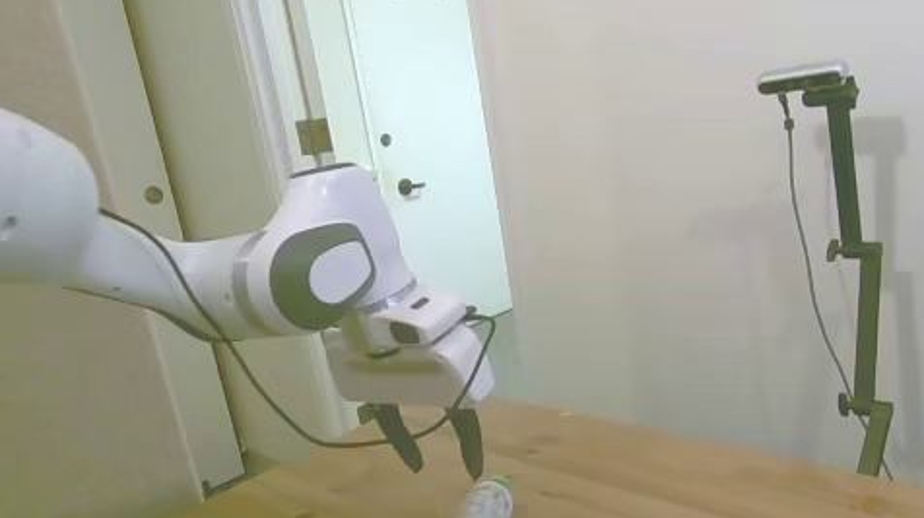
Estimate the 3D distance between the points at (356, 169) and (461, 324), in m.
0.177
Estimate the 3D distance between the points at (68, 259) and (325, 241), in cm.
19.9
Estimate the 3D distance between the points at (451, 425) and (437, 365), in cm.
7.7
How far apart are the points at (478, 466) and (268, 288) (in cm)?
30.6
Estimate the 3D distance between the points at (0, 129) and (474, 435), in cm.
49.0
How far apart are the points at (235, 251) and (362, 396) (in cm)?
23.4
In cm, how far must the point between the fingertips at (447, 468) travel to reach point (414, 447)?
4.7
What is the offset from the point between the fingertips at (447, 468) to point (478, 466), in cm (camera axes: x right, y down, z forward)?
3.8, -0.9, -3.0
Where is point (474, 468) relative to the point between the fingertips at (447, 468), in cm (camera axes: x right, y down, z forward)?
3.4, -0.8, -3.6
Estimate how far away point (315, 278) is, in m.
0.639
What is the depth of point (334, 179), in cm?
69.1
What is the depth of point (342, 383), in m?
0.838
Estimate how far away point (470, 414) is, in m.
0.792
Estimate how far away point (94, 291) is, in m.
0.608
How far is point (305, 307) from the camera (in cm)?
63.7
